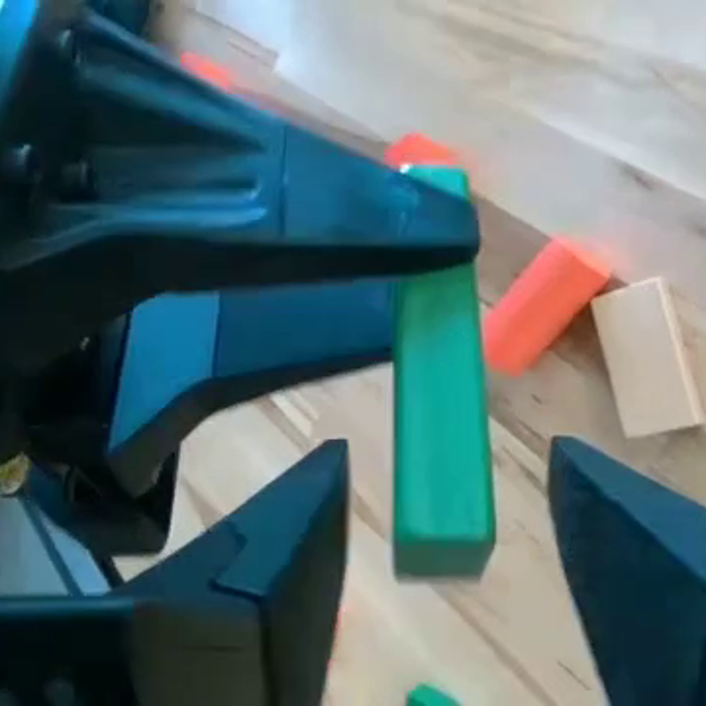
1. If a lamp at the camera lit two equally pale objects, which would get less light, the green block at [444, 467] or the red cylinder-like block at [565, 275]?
The red cylinder-like block
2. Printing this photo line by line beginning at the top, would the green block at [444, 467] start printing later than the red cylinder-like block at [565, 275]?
Yes
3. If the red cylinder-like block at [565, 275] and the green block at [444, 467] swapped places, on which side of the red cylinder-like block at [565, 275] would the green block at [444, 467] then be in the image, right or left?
Right
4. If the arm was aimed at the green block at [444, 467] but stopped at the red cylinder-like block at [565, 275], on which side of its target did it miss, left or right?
Right
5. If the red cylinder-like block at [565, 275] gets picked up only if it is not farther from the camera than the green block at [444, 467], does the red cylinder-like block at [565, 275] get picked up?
No
